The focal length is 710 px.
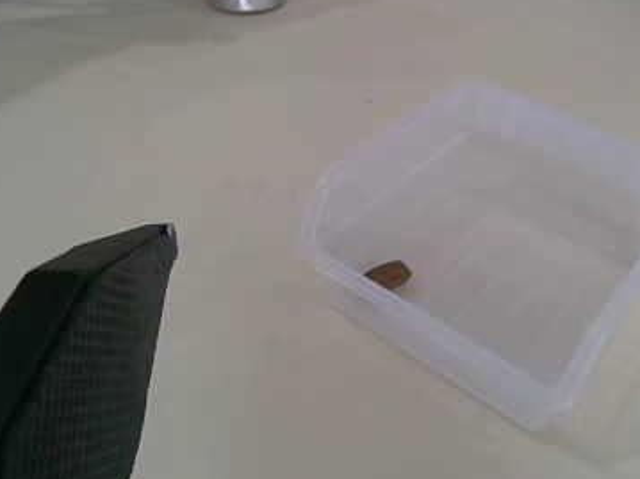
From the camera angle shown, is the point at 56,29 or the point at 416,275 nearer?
the point at 416,275

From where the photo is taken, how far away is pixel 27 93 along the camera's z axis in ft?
1.136

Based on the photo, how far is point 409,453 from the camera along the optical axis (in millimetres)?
206

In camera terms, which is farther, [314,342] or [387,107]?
[387,107]

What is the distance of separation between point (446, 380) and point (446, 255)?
0.060 meters

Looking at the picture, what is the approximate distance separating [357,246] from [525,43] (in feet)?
0.668

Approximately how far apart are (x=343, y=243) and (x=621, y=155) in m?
0.128

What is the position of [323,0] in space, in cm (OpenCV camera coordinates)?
(0.2, -15.3, 43.5)

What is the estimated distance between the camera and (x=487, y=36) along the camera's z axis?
405 millimetres

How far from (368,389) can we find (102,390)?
0.503 feet

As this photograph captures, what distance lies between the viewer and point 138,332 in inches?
3.52

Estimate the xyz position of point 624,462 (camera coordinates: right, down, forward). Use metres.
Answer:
(0.088, 0.064, 0.201)

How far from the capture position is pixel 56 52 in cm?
37.6

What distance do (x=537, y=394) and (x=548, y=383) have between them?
1.1 cm

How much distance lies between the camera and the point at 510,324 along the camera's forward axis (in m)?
0.242

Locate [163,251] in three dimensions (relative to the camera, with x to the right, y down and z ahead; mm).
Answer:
(-22, 1, 101)

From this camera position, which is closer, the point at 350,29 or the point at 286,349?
the point at 286,349

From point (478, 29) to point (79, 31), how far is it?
0.764ft

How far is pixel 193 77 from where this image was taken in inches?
14.23

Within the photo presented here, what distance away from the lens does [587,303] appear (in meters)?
0.253

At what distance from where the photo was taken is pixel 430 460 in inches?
8.03
